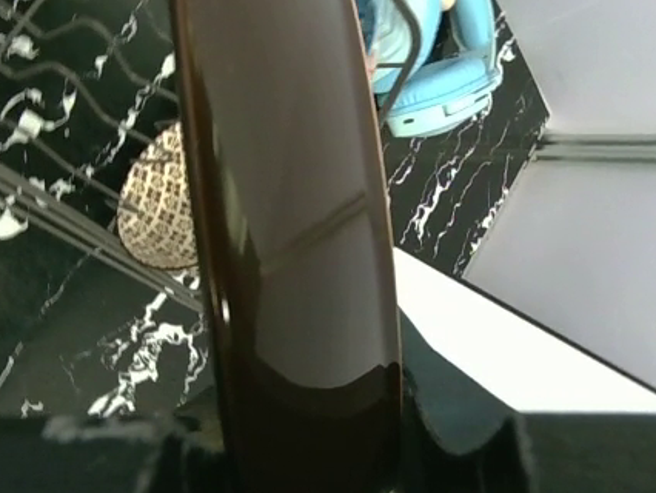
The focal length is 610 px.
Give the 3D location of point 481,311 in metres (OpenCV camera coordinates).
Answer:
(0.135, 0.057, 0.526)

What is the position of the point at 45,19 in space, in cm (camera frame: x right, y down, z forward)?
(-17.4, -14.0, 37.1)

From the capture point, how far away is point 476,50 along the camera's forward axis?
57.6 centimetres

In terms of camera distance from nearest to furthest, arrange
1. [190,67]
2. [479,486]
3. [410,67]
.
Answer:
1. [479,486]
2. [190,67]
3. [410,67]

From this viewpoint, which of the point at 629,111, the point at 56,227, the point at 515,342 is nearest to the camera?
the point at 56,227

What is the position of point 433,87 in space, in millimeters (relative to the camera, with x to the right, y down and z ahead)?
(85, -129, 479)

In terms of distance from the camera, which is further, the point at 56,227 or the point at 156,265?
the point at 156,265

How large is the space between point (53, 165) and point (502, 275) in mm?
513

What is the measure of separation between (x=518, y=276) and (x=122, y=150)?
477 millimetres

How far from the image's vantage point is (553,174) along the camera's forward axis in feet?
2.53

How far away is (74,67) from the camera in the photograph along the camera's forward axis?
1.268ft

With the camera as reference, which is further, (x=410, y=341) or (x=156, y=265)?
(x=156, y=265)

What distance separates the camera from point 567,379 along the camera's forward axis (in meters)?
0.50

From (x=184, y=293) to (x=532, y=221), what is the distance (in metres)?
0.47

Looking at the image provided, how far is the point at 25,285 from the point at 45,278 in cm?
1.3

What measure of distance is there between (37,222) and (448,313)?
1.078 ft

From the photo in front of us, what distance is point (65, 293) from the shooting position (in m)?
0.40

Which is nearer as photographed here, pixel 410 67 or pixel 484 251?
pixel 410 67

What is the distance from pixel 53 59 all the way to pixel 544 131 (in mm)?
612

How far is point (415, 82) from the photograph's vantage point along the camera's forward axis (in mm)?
482

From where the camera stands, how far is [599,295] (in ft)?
2.06

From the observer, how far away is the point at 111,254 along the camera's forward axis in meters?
0.42

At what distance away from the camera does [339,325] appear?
90 mm
